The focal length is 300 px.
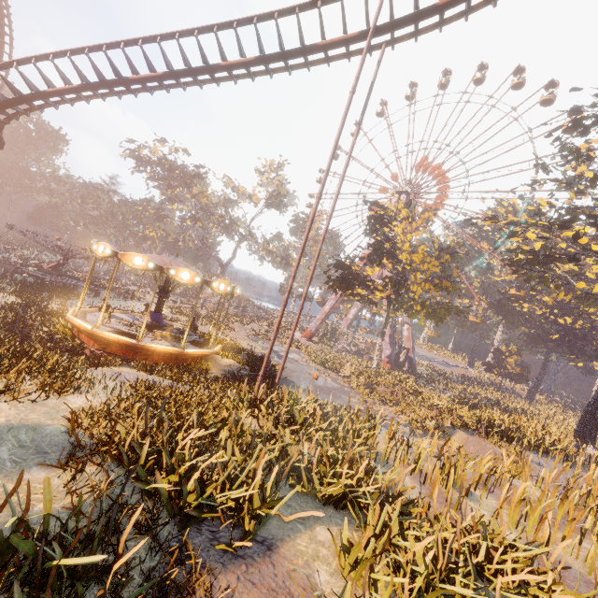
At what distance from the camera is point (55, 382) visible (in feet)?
25.7

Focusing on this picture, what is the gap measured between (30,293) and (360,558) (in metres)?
25.7

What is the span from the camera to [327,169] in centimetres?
1062

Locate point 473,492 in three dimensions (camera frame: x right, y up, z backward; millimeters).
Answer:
(5368, -5973, -9211)

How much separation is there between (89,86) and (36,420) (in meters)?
16.0

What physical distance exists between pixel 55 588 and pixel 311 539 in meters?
3.72

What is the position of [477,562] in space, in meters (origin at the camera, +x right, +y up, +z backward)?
(3.39, -4.98, -5.66)

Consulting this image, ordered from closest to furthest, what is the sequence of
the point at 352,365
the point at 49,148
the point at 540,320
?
the point at 352,365 → the point at 540,320 → the point at 49,148

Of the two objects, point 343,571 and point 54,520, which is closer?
point 54,520

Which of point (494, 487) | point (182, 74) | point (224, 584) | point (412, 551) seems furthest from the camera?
point (182, 74)

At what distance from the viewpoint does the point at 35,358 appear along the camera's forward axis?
8.35 meters

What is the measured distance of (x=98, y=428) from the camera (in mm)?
6348

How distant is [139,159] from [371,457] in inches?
2350

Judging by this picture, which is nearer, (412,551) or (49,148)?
(412,551)

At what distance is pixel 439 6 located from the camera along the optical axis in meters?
10.9

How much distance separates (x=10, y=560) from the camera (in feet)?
10.9

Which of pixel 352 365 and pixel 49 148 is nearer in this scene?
pixel 352 365

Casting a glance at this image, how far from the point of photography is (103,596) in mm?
3152

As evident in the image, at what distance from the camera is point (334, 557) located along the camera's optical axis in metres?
5.07

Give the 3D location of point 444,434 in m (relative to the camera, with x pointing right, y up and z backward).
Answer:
(8.85, -8.28, -18.20)

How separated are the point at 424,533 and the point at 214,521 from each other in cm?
415

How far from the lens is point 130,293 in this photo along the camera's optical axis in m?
35.2

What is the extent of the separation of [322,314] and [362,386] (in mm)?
22360
